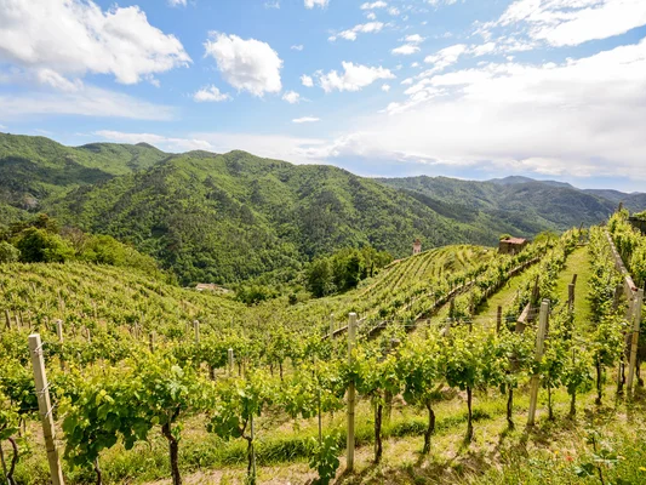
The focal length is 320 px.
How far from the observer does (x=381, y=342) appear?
14.0 m

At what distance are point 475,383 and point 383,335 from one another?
8.11m

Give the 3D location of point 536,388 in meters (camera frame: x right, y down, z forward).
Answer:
(4.52, 3.11, 6.88)

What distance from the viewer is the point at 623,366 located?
25.9 ft

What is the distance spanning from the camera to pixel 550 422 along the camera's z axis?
7.06 m

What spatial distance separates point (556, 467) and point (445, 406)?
16.9 feet

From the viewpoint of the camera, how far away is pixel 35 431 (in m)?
8.09

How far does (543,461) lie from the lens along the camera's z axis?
3.99 m

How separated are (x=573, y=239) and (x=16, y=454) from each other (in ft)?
133

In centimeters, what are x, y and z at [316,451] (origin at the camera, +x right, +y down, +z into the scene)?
(-11, 361, 547)

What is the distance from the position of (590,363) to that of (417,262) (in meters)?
57.1

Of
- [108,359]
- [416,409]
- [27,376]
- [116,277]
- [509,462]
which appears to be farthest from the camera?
[116,277]

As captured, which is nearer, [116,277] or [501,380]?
[501,380]

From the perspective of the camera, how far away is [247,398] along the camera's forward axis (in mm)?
5138

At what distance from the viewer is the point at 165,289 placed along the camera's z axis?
115ft

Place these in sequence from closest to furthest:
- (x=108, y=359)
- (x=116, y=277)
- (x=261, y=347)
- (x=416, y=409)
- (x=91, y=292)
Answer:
1. (x=416, y=409)
2. (x=108, y=359)
3. (x=261, y=347)
4. (x=91, y=292)
5. (x=116, y=277)

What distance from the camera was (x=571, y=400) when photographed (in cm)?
772

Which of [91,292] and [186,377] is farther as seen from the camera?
[91,292]

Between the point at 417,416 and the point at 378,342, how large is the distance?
566 centimetres

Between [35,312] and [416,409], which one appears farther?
[35,312]

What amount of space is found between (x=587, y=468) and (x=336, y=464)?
3549 millimetres

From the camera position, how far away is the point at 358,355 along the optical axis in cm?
573

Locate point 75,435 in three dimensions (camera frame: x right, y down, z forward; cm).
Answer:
(-344, 269, 431)
